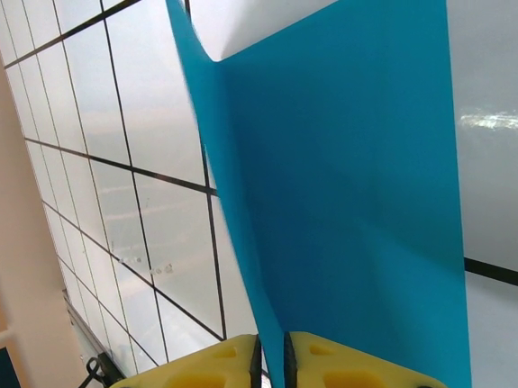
gripper advance needed to reach the sheet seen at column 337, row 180 ... 5 centimeters
Image up/down needed from the tool axis for the sheet ... Up
the sheet offset from gripper (L/R) ... Right 2 centimeters
